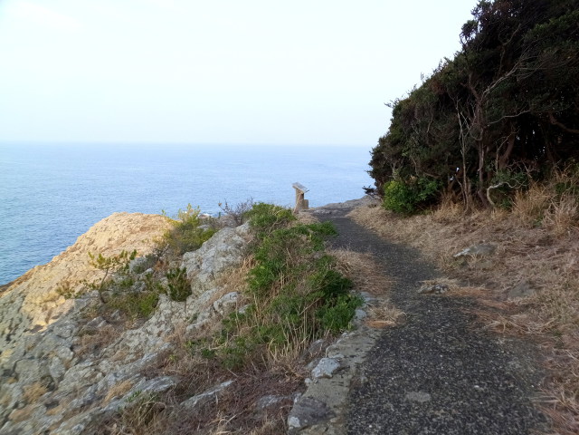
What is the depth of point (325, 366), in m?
3.35
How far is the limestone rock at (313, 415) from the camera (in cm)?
280.5
